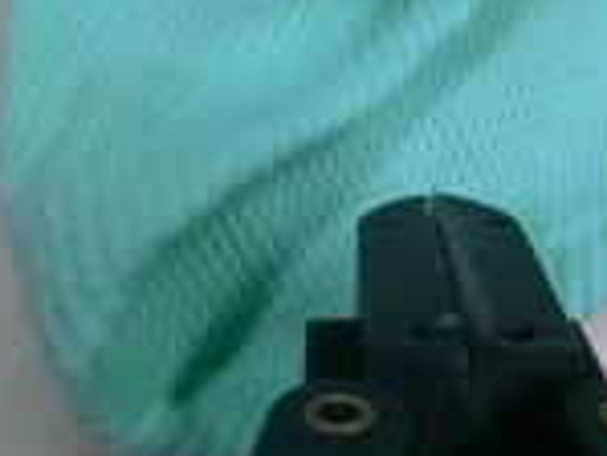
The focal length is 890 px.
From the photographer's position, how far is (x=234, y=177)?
10.2 cm

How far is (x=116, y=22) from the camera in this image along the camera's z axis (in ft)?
0.442

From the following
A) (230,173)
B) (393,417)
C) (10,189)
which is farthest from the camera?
(10,189)

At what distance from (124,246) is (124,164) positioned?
14mm

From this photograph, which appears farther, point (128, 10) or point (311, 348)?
point (128, 10)

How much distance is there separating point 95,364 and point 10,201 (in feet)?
0.103

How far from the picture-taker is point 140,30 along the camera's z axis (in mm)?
135

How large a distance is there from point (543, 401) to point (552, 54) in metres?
0.079

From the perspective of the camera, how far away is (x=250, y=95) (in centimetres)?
11.9

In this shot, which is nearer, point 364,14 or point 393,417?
point 393,417

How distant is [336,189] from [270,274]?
0.014 m

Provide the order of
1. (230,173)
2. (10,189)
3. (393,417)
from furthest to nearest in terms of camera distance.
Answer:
(10,189), (230,173), (393,417)

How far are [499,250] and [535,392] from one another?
0.019m

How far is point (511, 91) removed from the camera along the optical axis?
136mm

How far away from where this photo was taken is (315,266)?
105mm

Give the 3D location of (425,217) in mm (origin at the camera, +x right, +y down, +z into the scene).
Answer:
(14, -1, 97)

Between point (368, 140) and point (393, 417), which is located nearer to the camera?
point (393, 417)

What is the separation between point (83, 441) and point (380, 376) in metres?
0.054

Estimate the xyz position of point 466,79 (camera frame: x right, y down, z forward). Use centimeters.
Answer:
(2.5, -2.3, 13.5)

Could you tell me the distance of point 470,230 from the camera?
0.309 feet

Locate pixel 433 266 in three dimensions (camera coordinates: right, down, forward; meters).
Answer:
(0.013, 0.004, 0.088)

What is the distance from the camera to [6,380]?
0.118 metres

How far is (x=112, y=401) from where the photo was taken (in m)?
0.108
